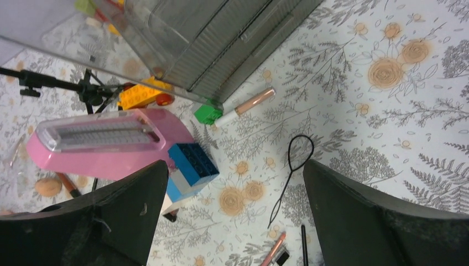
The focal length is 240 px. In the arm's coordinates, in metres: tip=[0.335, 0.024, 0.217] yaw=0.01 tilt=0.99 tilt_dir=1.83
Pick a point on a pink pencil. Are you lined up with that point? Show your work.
Pink pencil: at (274, 249)
Going straight down, the gripper lands at: (289, 157)
Error right in the picture ≈ -0.023 m
Error up in the picture ≈ -0.132 m
Picture right, in the arm's axes = (cos(yaw), sin(yaw)) = (cos(0.01), sin(0.01)) = (1.000, 0.010)
Picture up, in the arm's axes = (-sin(yaw), cos(yaw)) = (-0.010, 1.000)
Move = error right * picture right + error up * picture up = -0.023 * (1.000, 0.010) + (-0.132) * (-0.010, 1.000) = (-0.022, -0.132) m
Target = tip + move = (0.335, 0.024) + (-0.022, -0.132) = (0.313, -0.108) m
Length of the move = sqrt((-0.022)^2 + (-0.132)^2) = 0.134 m
Lined up (within 0.02 m)? 0.134 >= 0.02, so no
